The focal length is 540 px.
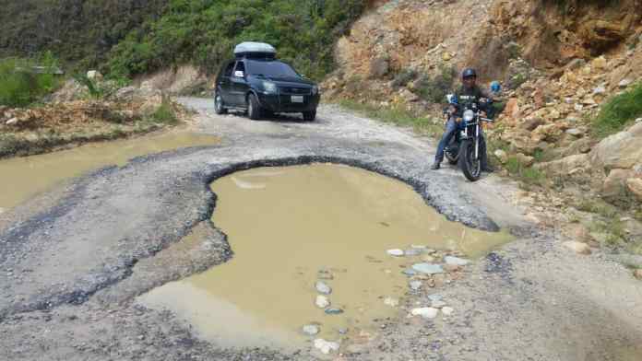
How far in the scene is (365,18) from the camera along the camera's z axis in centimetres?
2138

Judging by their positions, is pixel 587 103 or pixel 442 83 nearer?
pixel 587 103

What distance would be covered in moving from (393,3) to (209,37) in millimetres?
10548

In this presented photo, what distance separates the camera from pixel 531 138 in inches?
372

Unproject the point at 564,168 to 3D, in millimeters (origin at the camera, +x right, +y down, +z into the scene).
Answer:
(3619, -185, 8023)

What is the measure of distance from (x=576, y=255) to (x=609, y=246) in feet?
1.91

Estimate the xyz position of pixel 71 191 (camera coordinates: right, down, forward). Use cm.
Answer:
(-305, 13, 661)

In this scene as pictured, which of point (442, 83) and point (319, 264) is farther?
point (442, 83)

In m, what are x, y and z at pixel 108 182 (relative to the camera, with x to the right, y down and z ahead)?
(-2.73, 0.03, 6.95)

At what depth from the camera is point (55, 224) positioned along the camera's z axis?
211 inches

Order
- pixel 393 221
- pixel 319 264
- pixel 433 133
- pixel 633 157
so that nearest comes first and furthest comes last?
1. pixel 319 264
2. pixel 393 221
3. pixel 633 157
4. pixel 433 133

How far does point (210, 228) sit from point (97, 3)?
3955 cm

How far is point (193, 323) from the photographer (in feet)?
12.0

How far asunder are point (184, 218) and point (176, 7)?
97.7 feet

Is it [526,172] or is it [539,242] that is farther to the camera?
[526,172]

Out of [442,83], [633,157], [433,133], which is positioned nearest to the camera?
[633,157]

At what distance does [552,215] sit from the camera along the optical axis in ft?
21.0

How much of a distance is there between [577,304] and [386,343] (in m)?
1.69

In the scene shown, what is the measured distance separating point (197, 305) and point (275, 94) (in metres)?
9.13

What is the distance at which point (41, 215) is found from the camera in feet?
18.5

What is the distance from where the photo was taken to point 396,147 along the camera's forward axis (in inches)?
392

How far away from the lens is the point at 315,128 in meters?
12.1

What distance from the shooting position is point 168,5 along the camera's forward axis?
33562 millimetres
